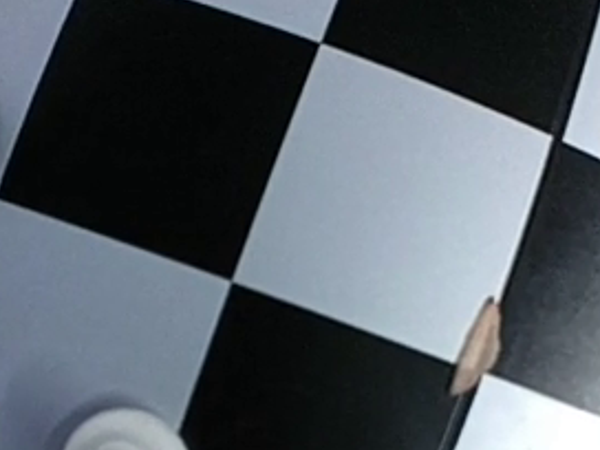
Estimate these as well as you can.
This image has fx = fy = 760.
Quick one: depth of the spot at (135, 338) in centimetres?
8.9cm

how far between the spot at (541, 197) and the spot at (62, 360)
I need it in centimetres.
6.3cm

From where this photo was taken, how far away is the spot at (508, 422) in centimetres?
9.0cm

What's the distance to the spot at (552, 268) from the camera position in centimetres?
9.2cm

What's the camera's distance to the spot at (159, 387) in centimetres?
8.9cm

